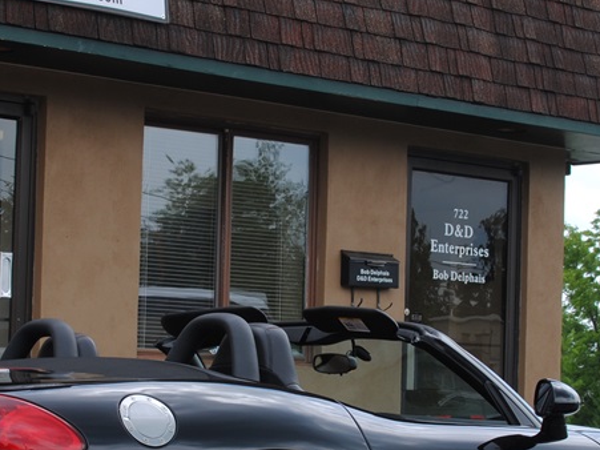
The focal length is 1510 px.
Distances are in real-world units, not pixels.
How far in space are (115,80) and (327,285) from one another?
2010mm

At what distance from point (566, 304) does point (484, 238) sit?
60.0 m

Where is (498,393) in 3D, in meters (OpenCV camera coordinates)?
(0.65, 0.56, 4.99)

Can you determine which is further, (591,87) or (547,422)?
(591,87)

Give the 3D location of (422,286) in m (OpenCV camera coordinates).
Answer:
(0.85, 0.43, 10.49)

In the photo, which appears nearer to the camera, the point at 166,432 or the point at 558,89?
the point at 166,432

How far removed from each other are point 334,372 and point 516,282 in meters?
6.25

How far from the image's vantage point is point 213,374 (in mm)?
4308

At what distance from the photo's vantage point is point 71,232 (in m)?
8.60

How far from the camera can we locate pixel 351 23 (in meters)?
9.27

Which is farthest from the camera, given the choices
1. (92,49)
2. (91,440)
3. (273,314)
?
(273,314)

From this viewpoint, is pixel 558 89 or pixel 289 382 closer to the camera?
pixel 289 382

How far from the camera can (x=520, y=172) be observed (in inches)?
436

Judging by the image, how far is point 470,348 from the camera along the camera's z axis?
10.8m

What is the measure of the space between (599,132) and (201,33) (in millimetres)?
3269

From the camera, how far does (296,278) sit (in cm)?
987

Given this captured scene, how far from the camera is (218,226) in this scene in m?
9.55

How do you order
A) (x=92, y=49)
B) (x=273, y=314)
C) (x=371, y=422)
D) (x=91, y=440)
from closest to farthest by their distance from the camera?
(x=91, y=440) → (x=371, y=422) → (x=92, y=49) → (x=273, y=314)

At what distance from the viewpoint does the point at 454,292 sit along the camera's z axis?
10.7 m

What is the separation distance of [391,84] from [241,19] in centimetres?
112

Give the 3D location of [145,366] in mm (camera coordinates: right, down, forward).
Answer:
(-441, 404, 4280)

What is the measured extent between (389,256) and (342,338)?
4992mm

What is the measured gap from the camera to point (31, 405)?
12.1 feet
